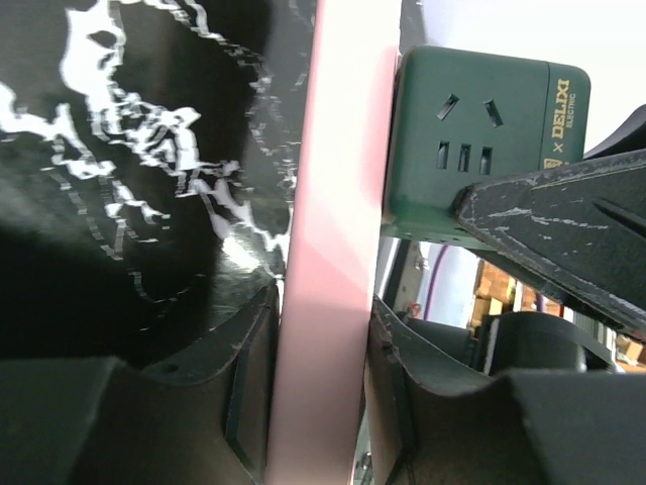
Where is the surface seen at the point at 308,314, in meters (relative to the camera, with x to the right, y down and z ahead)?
(-0.005, 0.020, 0.117)

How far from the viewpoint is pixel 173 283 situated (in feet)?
0.425

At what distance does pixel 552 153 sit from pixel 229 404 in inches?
4.48

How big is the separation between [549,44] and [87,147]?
0.430 meters

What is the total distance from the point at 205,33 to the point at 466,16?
33.9cm

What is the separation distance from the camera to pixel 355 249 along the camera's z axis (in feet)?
0.387

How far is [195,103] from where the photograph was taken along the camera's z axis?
0.128 metres

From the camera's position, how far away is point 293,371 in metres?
0.116

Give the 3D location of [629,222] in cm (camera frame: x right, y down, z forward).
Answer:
(8.1, -0.6, 10.3)

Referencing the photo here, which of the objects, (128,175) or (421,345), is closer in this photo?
(421,345)

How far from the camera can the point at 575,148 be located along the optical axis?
0.390ft

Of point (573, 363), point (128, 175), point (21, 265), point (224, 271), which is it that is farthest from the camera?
point (573, 363)

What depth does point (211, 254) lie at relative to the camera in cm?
14.4

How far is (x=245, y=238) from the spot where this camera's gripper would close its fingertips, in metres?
0.039

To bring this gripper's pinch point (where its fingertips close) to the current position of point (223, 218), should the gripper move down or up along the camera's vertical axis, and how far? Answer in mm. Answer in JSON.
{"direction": "up", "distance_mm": 30}

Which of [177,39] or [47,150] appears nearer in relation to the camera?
[47,150]

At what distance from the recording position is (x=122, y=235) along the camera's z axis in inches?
4.38

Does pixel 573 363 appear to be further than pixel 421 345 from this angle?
Yes

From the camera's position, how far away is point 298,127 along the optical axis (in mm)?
183

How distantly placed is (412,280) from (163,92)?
1.004 feet

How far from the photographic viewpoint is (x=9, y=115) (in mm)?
84

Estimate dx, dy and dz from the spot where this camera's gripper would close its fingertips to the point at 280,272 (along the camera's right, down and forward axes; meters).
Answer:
(-0.019, -0.007, 0.036)

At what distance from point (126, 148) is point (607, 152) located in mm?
188

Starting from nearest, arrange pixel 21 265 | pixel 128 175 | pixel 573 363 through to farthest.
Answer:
pixel 21 265, pixel 128 175, pixel 573 363

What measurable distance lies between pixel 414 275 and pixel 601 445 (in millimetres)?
362

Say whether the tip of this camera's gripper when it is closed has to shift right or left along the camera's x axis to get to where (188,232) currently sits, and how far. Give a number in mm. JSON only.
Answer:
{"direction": "left", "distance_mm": 44}

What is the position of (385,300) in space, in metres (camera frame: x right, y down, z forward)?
(0.050, 0.045, 0.323)
